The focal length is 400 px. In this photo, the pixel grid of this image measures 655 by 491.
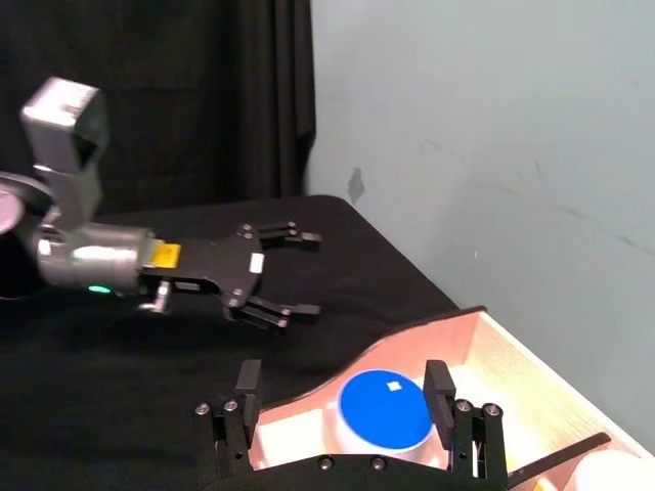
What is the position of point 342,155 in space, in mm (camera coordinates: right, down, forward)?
(36, -184, 825)

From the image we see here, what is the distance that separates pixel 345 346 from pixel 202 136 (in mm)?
634

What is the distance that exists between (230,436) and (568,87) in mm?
397

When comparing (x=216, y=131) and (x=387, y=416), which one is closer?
(x=387, y=416)

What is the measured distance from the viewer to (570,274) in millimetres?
383

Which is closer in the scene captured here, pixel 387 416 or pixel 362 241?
pixel 387 416

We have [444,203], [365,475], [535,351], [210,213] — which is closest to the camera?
[365,475]

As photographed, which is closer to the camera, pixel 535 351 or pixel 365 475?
pixel 365 475

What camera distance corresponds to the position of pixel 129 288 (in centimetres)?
33.1

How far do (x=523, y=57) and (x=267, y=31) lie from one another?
595mm

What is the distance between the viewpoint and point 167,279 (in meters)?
0.330

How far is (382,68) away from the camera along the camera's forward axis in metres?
0.640

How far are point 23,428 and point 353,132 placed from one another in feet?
2.105

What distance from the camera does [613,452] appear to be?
143mm

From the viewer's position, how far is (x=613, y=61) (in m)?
0.323

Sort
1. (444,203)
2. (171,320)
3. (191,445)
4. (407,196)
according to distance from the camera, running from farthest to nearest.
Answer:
(407,196), (444,203), (171,320), (191,445)

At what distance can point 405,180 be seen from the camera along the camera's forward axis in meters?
0.623

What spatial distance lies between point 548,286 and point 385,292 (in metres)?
0.209

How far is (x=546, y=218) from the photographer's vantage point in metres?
0.400

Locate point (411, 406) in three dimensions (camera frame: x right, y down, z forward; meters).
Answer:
(0.047, 0.088, 0.218)

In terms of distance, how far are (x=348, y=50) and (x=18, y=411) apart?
0.705 m

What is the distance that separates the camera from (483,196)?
1.558 feet

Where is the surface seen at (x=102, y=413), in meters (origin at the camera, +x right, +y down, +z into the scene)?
(-0.203, 0.154, 0.366)
